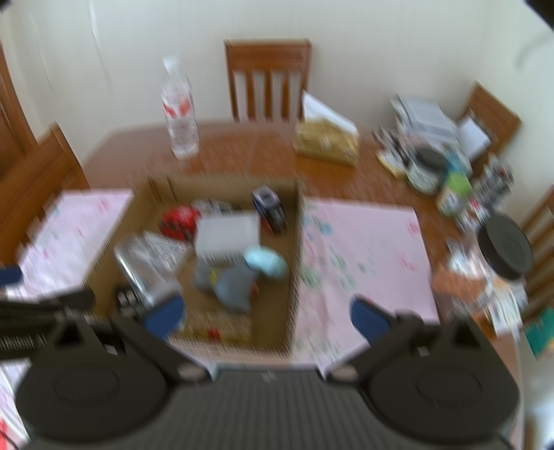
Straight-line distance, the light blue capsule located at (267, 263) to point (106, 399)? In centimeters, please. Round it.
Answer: about 24 cm
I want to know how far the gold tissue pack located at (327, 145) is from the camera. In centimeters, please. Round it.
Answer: about 49 cm
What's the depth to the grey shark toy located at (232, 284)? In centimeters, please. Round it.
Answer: about 28 cm
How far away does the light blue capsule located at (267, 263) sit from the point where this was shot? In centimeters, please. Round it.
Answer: about 28 cm
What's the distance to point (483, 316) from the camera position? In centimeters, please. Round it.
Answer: about 28 cm
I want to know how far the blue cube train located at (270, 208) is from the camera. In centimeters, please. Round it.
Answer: about 35 cm
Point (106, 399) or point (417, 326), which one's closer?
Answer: point (106, 399)
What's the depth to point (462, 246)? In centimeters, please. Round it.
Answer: about 25 cm
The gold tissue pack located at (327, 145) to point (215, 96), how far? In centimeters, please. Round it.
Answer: about 95 cm
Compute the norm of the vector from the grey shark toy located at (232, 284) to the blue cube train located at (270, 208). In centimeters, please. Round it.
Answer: about 12 cm
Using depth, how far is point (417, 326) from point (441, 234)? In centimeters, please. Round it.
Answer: about 41 cm
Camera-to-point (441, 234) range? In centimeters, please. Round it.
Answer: about 39 cm
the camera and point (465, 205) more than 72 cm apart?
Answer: no
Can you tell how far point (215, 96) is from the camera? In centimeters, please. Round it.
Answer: about 117 cm
